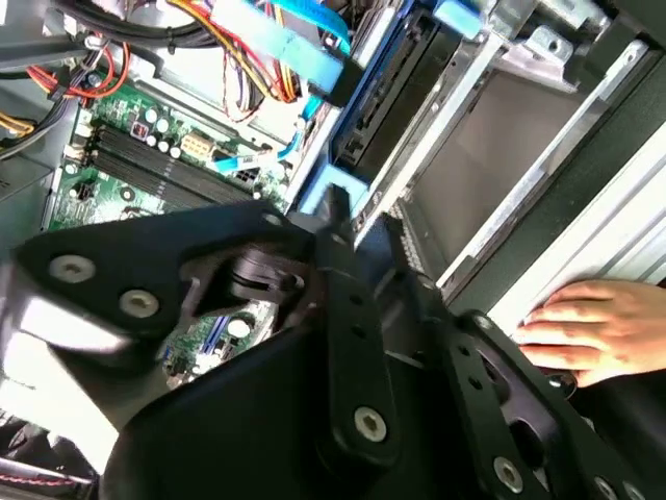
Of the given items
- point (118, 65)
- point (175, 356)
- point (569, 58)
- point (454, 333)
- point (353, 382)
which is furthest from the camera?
point (175, 356)

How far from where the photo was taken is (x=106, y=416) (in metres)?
0.060

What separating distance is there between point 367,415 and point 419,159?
13.1 centimetres

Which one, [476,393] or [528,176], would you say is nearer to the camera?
[476,393]

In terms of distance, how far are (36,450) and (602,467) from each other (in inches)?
13.80

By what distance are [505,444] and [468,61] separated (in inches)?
5.54

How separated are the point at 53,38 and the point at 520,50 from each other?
0.249m

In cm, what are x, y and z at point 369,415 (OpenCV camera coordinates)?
(0.6, 2.7, 6.5)

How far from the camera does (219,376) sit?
0.068 metres

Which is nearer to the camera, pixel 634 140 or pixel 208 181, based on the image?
pixel 634 140

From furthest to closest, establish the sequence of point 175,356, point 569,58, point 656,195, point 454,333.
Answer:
point 175,356, point 656,195, point 569,58, point 454,333

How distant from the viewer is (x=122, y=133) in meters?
0.300

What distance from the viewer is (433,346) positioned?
0.094m

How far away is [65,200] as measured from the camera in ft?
1.087

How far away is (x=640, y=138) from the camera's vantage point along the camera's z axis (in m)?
0.151

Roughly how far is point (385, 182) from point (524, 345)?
12.39 inches

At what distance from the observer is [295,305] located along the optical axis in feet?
0.358

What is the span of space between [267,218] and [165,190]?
0.794 ft

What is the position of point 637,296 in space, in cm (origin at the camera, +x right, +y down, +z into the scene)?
(28.2, 4.5, 37.6)

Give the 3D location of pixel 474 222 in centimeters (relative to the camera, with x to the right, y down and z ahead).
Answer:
(7.9, -1.4, 22.9)

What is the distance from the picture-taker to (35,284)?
2.39 inches

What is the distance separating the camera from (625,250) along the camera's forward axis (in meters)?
0.381

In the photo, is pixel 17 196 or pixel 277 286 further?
pixel 17 196
